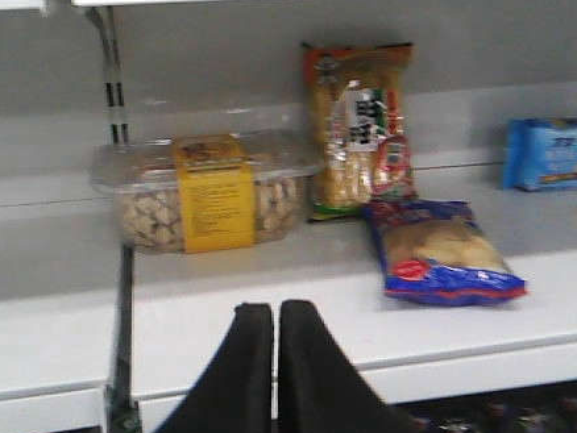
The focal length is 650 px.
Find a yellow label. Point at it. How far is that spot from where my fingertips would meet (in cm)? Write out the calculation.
Where the fingertips would meet: pixel (271, 348), depth: about 12.0 cm
Yellow label: pixel (211, 162), depth: about 66.1 cm
Ahead = object depth - fingertip depth = 66.1 - 12.0 = 54.1 cm
Right of the fingertips: about -6.1 cm
Down from the fingertips: about -5.4 cm
Total distance = sqrt(ahead^2 + right^2 + down^2) = sqrt(54.1^2 + (-6.1)^2 + (-5.4)^2) = 54.7 cm
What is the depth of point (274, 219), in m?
0.687
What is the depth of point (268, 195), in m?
0.667
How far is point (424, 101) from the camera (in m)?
0.830
